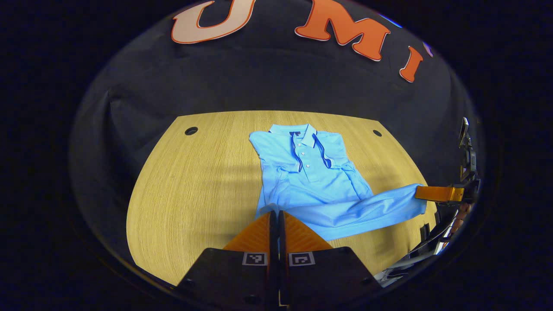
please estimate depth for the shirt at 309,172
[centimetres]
34.5

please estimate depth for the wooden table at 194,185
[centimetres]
29.7

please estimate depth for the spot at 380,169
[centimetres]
36.3

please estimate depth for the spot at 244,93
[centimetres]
47.2

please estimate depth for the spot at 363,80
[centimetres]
39.3

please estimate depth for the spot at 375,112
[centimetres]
54.6

